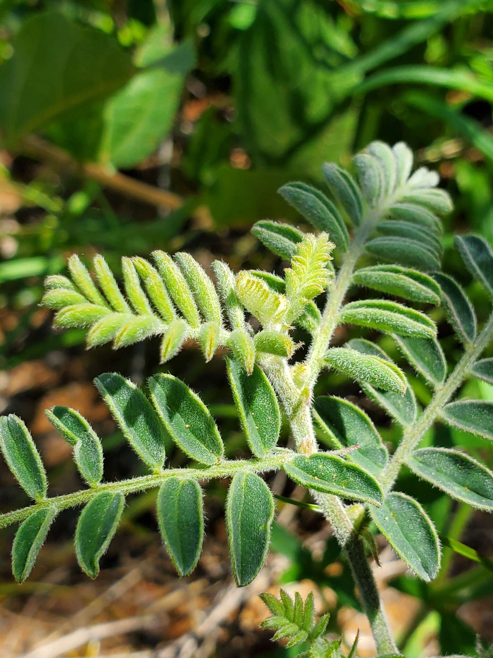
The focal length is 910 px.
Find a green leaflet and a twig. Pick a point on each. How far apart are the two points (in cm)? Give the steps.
Green leaflet: at (248, 524), depth ≈ 11.0 cm
Twig: at (99, 174), depth ≈ 22.3 cm
Offset across the image ≈ 7.2 cm
Depth offset = 22.3 - 11.0 = 11.3 cm
Distance = sqrt(offset across the image^2 + depth offset^2) = sqrt(7.2^2 + 11.3^2) = 13.4 cm
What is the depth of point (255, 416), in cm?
11.4
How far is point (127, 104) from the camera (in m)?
0.218
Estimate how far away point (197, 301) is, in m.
0.115
